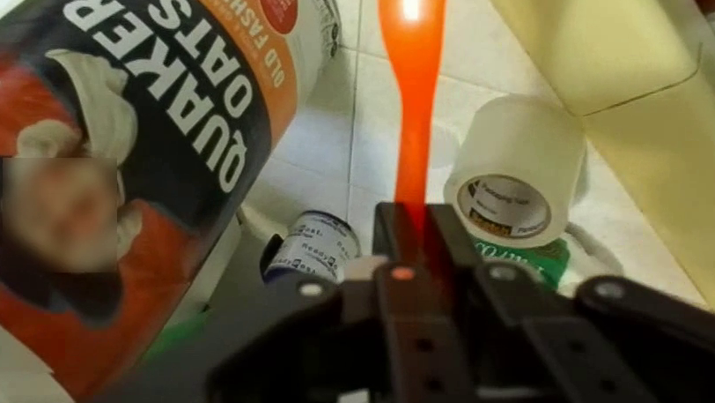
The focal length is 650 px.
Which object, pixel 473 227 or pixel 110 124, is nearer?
pixel 110 124

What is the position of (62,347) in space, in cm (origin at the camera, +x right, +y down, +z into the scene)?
(-8.5, 4.2, 17.9)

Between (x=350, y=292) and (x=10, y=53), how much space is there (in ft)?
0.47

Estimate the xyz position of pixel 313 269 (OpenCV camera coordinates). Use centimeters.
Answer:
(-3.0, 4.5, 43.1)

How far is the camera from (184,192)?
0.23 m

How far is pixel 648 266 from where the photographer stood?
1.230ft

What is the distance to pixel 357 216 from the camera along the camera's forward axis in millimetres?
440

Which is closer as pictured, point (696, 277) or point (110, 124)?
point (110, 124)

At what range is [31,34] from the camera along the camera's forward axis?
20.2 centimetres

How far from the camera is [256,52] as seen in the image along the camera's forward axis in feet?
0.85

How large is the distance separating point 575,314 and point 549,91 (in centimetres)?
20.9

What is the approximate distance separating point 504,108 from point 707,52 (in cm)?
8.8

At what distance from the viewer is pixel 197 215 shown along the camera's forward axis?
23.6cm

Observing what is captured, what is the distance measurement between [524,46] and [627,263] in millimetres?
152

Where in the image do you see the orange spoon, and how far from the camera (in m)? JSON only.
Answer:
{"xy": [418, 0], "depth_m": 0.142}

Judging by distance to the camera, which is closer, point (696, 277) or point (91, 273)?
point (91, 273)

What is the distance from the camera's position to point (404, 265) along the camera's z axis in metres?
0.13

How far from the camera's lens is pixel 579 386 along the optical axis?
0.305ft
